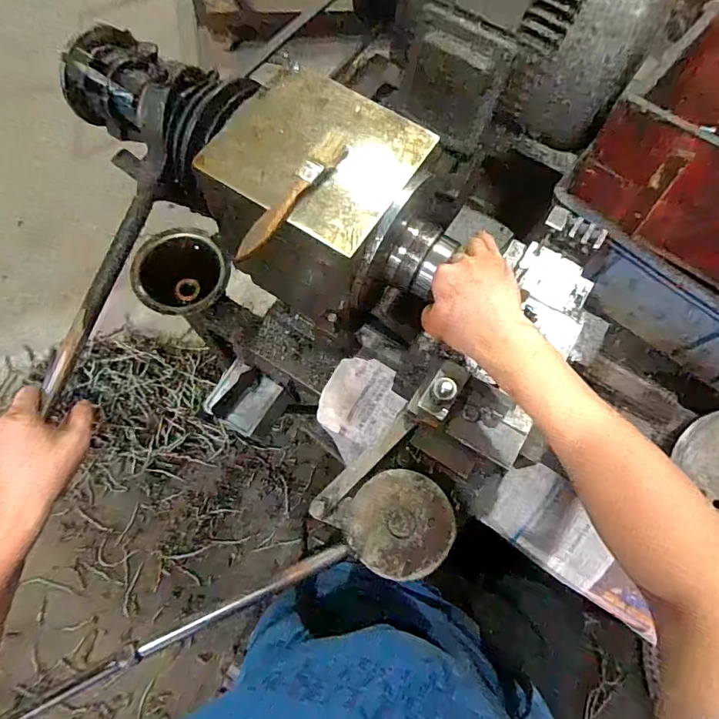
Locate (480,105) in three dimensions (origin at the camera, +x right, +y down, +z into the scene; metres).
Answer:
(0.148, -0.311, 0.565)

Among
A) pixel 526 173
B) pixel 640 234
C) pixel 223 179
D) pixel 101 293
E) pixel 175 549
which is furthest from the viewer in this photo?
pixel 175 549

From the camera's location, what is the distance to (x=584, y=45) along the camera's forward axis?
51.9 cm

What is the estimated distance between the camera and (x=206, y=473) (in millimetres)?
1305

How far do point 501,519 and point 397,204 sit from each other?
0.422 metres

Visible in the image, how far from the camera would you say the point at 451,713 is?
32.5cm

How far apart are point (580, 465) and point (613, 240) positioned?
1.321 feet

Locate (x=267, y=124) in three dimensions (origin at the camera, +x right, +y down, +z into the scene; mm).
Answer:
(-86, -220, 431)

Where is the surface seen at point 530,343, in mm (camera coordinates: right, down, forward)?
(135, -12, 362)

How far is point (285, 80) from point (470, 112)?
0.249 m

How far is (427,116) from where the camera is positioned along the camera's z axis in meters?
0.612

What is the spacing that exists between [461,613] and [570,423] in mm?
372

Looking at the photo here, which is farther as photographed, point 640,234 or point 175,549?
point 175,549

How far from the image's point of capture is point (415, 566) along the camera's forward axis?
1.416 ft

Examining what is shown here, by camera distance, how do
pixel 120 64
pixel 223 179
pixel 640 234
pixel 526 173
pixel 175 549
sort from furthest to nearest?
pixel 175 549 → pixel 526 173 → pixel 640 234 → pixel 120 64 → pixel 223 179

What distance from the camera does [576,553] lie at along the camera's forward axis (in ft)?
1.892

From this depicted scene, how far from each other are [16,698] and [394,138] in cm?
149.7

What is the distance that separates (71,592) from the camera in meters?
1.189

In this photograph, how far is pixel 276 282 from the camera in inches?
25.49

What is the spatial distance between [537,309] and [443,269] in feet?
0.513

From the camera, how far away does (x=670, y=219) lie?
0.546 metres

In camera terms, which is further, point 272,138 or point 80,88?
point 80,88

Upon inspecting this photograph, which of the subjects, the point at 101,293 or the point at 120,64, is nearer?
the point at 101,293
